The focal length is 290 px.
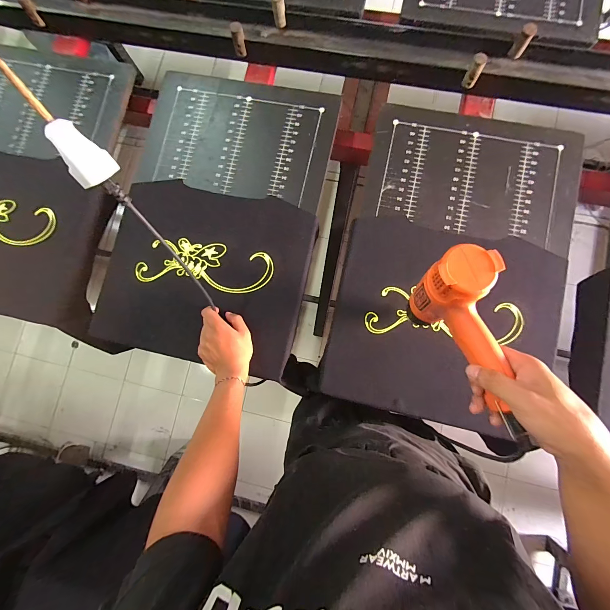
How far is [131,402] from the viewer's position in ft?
4.96

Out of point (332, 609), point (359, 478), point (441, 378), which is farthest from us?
point (441, 378)

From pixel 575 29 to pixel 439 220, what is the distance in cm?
51.3

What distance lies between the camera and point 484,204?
1.829 feet

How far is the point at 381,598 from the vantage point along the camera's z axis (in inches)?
8.26

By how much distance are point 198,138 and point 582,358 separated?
90.3 cm

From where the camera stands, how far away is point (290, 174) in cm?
59.2

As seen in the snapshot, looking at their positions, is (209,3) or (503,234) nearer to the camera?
(503,234)

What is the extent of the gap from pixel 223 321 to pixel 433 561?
416mm

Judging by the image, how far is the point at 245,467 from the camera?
4.278 feet

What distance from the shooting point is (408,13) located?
62.2 centimetres

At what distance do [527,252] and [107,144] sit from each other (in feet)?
2.98

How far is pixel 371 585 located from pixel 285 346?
0.37m

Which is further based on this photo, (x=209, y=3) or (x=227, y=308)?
(x=209, y=3)

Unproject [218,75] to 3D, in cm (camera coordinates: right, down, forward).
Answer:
(-19.5, -51.7, 64.3)

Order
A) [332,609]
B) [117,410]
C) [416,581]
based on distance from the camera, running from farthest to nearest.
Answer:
1. [117,410]
2. [416,581]
3. [332,609]

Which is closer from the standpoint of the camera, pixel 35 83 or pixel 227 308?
pixel 227 308

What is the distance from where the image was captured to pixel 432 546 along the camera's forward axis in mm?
271

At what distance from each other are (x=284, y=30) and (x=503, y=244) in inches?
25.97

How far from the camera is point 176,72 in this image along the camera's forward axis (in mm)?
645

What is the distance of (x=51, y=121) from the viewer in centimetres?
30.5

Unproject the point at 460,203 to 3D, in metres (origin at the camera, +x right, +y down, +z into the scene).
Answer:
(0.306, -0.200, 0.562)

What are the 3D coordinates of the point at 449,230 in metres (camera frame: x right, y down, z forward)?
(0.282, -0.145, 0.558)
